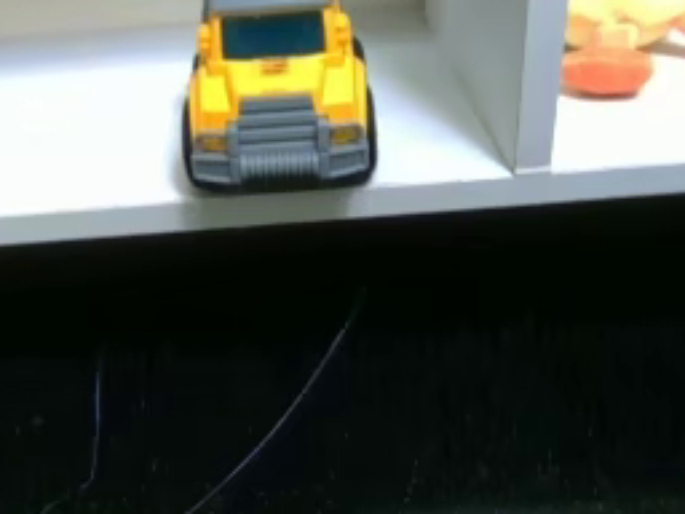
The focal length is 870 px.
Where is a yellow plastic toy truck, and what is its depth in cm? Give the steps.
Position in the image: (279, 132)
Edge pixels: (197, 61), (363, 53)
Span in pixels = √((363 − 197)² + (61 − 53)²) = 166 px
True span ≈ 5.7 cm
Depth = focal length × true span ÷ span in pixels = 870 × 5.7 ÷ 166 = 29.9 cm
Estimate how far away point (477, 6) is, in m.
0.332
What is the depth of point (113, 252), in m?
0.467
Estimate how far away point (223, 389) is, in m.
0.367
